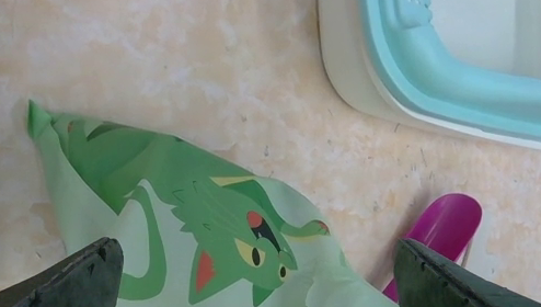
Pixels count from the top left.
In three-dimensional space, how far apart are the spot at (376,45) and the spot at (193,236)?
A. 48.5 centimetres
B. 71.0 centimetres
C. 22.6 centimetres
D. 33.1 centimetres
C.
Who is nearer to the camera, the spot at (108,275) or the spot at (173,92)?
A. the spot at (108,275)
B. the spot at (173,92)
A.
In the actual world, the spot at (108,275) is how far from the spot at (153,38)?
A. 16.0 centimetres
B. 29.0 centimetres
B.
